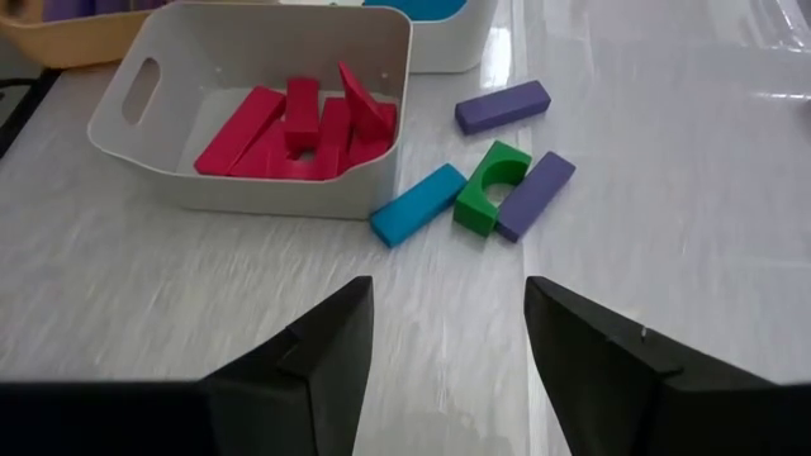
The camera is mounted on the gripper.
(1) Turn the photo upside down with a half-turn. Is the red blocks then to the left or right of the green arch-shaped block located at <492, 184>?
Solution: Right
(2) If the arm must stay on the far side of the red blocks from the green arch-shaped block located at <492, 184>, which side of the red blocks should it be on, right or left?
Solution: Left
